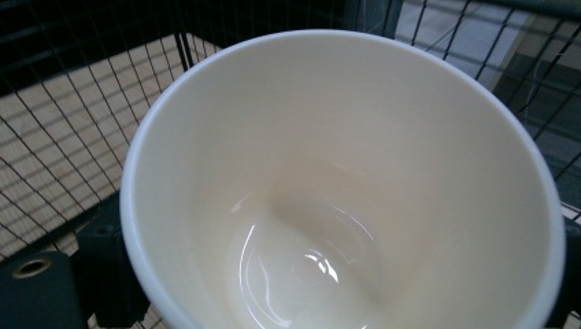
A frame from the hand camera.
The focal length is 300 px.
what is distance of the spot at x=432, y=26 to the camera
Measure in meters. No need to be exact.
1.93
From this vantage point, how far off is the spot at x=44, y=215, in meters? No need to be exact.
0.42
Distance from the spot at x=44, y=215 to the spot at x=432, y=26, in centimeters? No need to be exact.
220
